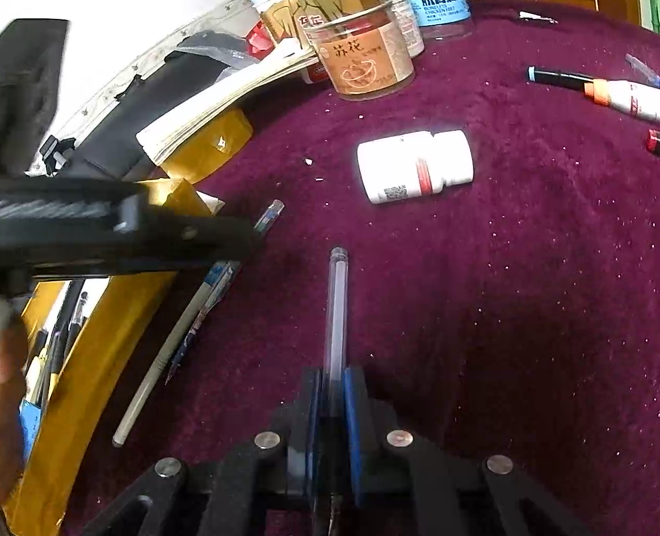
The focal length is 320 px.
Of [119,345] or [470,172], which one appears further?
[119,345]

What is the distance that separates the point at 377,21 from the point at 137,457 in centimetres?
35.4

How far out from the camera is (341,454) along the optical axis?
9.5 cm

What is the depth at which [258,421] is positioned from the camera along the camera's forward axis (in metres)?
0.13

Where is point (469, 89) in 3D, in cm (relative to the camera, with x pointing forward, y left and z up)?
(21.8, -11.3, 14.8)

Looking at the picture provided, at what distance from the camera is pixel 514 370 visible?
101 mm

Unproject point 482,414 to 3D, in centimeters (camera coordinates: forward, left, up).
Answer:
(9.7, -5.4, -5.1)

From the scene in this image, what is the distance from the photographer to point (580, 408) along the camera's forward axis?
3.19 inches

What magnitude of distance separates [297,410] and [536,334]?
9.3 cm

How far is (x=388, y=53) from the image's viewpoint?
0.23 m

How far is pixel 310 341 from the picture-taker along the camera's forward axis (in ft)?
0.47

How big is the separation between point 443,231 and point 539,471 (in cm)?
11.4

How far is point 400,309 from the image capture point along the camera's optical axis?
0.443ft

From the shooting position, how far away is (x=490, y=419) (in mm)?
95

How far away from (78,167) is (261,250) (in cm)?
114.7

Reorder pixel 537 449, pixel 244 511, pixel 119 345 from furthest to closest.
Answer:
pixel 119 345 → pixel 537 449 → pixel 244 511

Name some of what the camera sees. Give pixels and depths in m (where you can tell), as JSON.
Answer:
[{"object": "clear pen", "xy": [337, 306]}, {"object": "maroon table", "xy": [545, 332], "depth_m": 0.103}, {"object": "white pen", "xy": [161, 358], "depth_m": 0.171}]

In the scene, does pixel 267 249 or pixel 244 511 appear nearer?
pixel 244 511
